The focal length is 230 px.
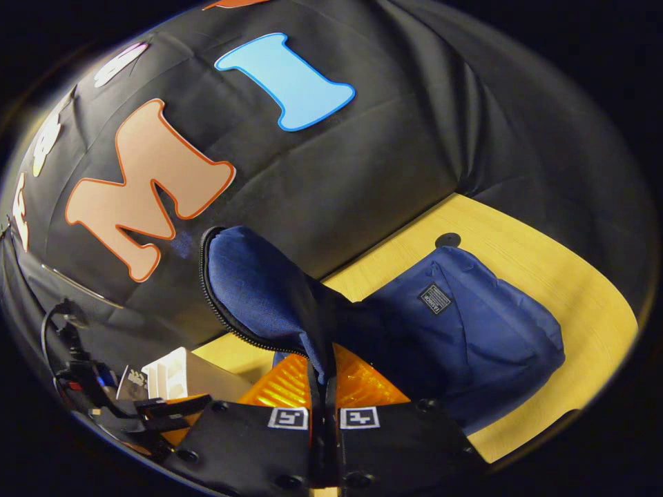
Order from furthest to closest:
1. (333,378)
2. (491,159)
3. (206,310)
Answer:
(206,310) → (491,159) → (333,378)

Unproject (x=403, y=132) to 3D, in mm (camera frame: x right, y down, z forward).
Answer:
(132, -241, 332)

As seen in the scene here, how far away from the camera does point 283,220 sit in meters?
0.39

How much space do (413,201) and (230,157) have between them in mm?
368

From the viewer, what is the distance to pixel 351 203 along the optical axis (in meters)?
0.40

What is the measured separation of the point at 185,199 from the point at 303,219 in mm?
220

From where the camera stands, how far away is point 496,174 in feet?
1.23

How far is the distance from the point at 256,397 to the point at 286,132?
0.37m

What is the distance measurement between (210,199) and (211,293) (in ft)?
0.96

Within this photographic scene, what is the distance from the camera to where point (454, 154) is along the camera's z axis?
1.210 ft

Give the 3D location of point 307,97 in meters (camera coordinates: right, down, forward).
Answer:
(-0.035, -0.274, 0.270)

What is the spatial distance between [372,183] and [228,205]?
26.2 cm

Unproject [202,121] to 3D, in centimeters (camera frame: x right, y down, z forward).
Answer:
(-20.2, -23.2, 24.8)

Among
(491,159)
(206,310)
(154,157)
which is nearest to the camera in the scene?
(154,157)

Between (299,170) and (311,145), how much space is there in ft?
0.17

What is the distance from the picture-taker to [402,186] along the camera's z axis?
40.4 cm

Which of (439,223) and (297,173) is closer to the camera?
(297,173)

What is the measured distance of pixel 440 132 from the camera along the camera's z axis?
13.17 inches

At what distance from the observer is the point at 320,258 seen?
46.2cm

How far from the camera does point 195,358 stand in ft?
0.93

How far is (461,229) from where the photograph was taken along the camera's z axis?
0.37 m

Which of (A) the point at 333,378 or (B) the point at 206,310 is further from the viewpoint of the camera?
(B) the point at 206,310

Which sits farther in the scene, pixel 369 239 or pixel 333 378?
pixel 369 239
